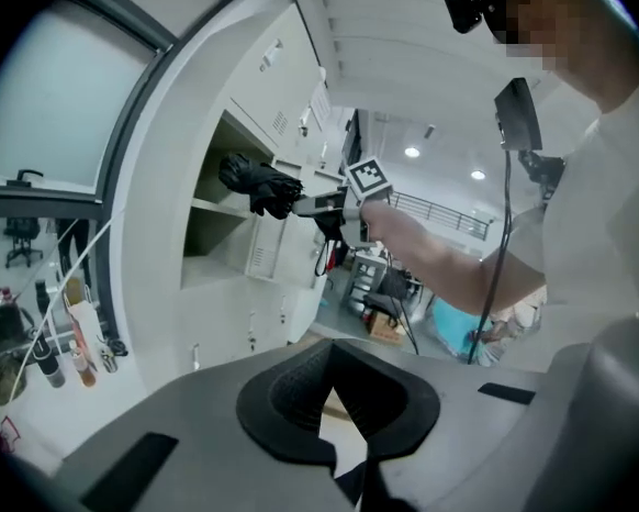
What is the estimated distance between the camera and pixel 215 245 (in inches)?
23.67

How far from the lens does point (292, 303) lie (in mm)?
1075

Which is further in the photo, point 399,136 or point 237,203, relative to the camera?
point 399,136

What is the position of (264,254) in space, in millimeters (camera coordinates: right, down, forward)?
(-189, -6, 553)

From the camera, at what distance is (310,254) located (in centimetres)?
57.0

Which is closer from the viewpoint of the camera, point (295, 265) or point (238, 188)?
point (238, 188)

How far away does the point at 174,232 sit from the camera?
0.905 ft

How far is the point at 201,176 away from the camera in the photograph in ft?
2.014

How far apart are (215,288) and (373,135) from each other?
5689mm

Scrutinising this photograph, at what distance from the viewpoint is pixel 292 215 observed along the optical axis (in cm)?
54.3

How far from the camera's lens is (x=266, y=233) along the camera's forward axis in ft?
1.790

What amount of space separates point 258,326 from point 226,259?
34.5cm

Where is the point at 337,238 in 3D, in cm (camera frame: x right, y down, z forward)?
(3.8, -3.6, 34.3)

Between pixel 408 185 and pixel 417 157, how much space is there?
3.257ft

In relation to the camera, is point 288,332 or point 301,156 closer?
point 301,156

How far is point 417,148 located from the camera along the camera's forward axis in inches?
162.56

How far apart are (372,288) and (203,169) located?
76.52 inches

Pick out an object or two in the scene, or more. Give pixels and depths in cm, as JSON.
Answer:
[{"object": "umbrella", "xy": [259, 185], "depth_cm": 32.8}]
